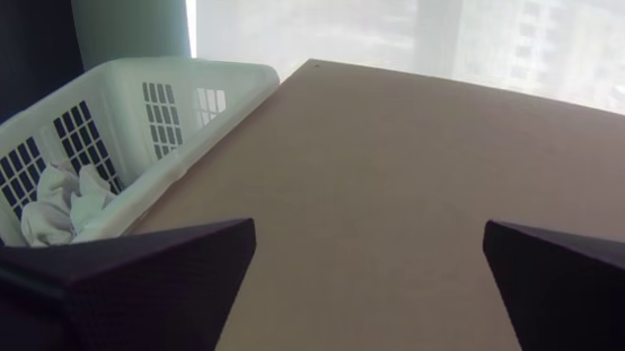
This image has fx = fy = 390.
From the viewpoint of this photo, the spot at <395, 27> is 0.70 m away.
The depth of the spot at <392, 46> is 0.73 m.
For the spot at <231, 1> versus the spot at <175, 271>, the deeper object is the spot at <231, 1>.
